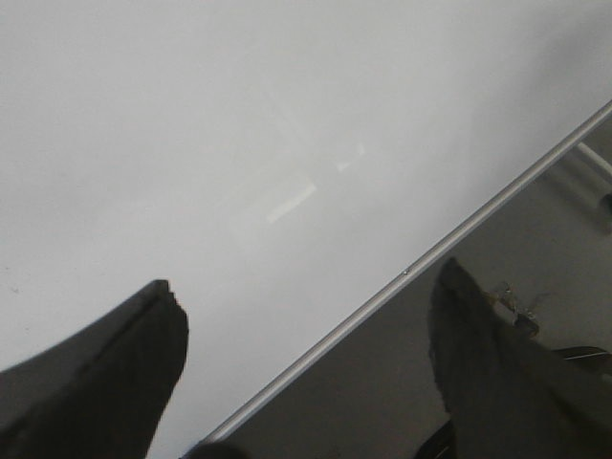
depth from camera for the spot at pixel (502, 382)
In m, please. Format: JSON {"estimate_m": 0.084}
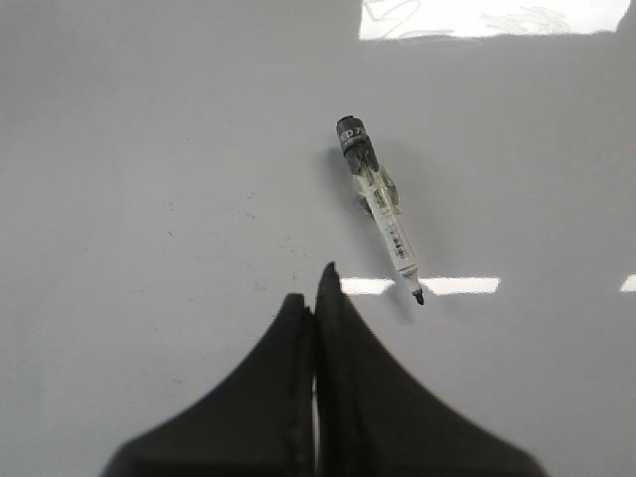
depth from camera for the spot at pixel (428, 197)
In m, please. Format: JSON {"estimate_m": 0.351}
